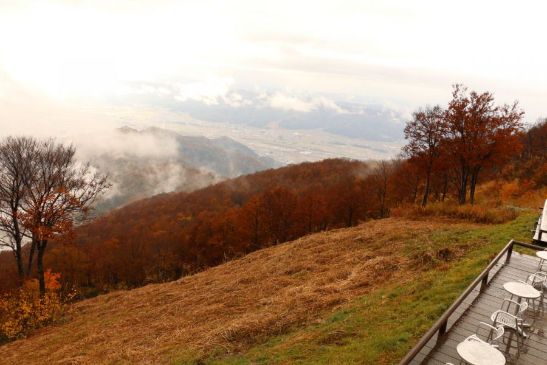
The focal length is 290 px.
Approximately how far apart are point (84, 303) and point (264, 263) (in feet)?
45.3

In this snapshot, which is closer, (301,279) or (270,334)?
(270,334)

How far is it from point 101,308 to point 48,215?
22.7ft

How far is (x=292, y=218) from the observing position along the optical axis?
50.0m

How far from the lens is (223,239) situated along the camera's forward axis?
57.8 metres

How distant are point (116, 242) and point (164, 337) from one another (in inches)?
2852

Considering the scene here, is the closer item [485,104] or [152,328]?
[152,328]

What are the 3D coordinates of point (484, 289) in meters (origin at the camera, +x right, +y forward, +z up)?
(6.20, 8.60, -3.15)

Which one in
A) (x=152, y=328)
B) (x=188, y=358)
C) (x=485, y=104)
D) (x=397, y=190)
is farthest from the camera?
(x=397, y=190)

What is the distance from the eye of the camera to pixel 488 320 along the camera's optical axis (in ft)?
23.9

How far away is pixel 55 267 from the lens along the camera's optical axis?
206ft

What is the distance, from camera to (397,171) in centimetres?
4553

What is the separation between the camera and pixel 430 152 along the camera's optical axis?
27.8 metres

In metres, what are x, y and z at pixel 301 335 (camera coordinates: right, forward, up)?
(0.84, 8.68, -4.53)

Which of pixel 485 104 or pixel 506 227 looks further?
pixel 485 104

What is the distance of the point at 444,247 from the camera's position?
13.4 m

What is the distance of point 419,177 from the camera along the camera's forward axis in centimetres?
3491

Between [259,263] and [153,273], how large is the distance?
45583 millimetres

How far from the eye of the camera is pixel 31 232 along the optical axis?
18469 mm

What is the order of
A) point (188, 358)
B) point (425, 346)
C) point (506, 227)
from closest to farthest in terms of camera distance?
point (425, 346) → point (188, 358) → point (506, 227)

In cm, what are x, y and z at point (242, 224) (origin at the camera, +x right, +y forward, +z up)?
(-549, 5141, -741)

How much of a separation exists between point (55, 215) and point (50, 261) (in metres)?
58.0

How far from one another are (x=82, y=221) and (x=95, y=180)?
123 inches
